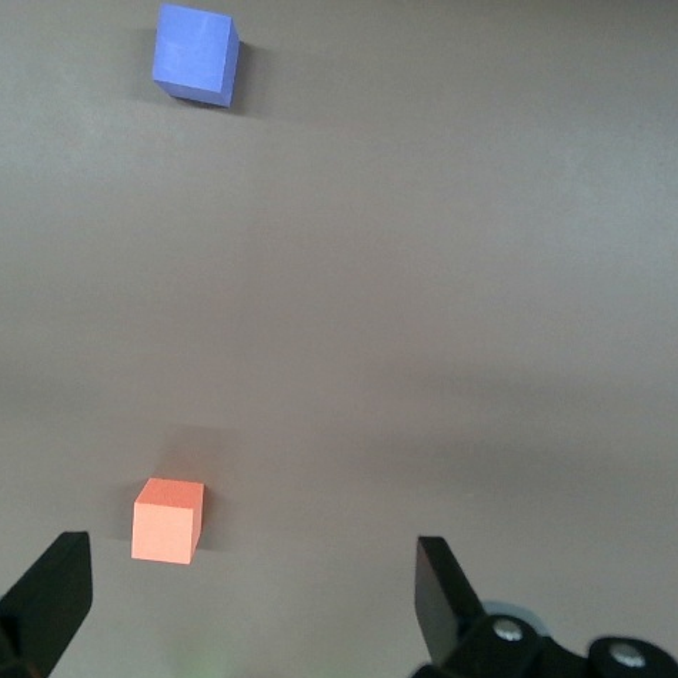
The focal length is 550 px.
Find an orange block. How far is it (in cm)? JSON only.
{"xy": [169, 506], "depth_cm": 55.5}
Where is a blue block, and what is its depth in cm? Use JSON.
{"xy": [197, 43], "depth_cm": 45.4}
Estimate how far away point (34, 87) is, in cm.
52.1
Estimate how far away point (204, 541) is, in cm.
62.1
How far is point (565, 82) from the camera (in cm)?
51.4
